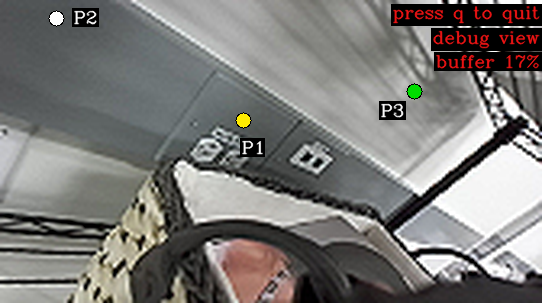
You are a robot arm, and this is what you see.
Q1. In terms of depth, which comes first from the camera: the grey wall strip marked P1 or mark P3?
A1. The grey wall strip marked P1.

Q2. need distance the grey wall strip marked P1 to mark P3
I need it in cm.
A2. 32.4 cm.

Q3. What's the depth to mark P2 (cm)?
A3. 20.3 cm.

